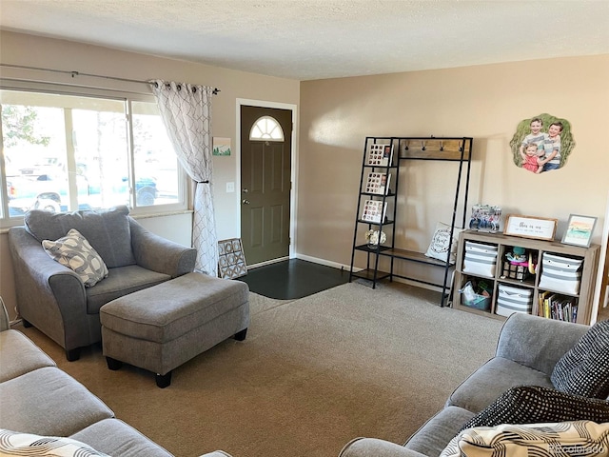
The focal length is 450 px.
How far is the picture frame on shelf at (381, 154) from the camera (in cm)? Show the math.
Edge pixels: (367, 155), (393, 155)
Actual span ≈ 27.7 cm
Span in the image = 393 - 367 = 26 px
Depth = focal length · actual span / span in the image = 450 · 27.7 / 26 = 479.4 cm
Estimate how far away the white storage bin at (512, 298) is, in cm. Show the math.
Edge pixels: (496, 300), (532, 300)
Actual span ≈ 32.5 cm
Span in the image = 532 - 496 = 36 px
Depth = focal length · actual span / span in the image = 450 · 32.5 / 36 = 406.2 cm
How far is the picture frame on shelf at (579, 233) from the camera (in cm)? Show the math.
Edge pixels: (583, 215), (575, 245)
Actual span ≈ 26.2 cm
Span in the image = √((583 - 575)² + (245 - 215)²) = 31 px
Depth = focal length · actual span / span in the image = 450 · 26.2 / 31 = 380.3 cm
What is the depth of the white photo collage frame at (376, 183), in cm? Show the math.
Edge pixels: (365, 184), (390, 184)
Actual span ≈ 26.8 cm
Span in the image = 390 - 365 = 25 px
Depth = focal length · actual span / span in the image = 450 · 26.8 / 25 = 482.4 cm
